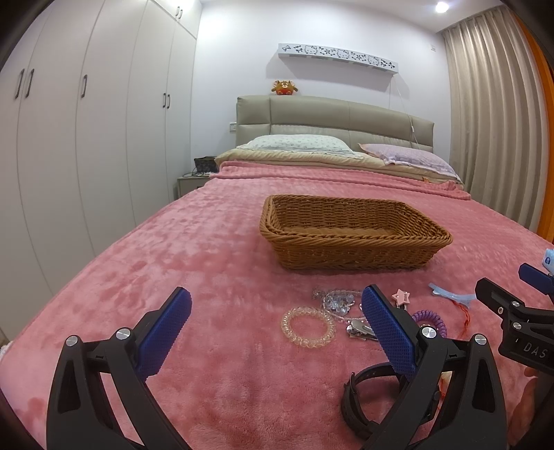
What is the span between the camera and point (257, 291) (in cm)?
23.4

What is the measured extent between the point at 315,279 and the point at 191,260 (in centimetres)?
17.5

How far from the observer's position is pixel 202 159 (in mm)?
1849

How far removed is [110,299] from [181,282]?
0.321 ft

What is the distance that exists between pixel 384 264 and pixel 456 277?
0.139 m

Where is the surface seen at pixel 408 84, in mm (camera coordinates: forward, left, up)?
(1517, -1374, 1504)

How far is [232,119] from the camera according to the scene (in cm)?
178.6

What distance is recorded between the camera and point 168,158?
152.0 centimetres

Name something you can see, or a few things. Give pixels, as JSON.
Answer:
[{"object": "clear coil bracelet", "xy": [308, 327]}]

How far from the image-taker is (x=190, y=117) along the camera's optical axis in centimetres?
176.6

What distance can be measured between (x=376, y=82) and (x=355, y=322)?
2251mm

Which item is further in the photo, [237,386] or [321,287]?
[321,287]

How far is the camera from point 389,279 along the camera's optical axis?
0.829ft

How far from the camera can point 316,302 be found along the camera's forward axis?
0.720 feet

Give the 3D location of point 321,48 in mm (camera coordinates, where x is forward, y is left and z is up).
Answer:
(1402, -409, 1654)

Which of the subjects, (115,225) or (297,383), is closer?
(297,383)

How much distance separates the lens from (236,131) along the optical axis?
5.481 ft

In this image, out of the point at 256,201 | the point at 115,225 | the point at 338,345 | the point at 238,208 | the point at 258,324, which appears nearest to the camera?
the point at 338,345
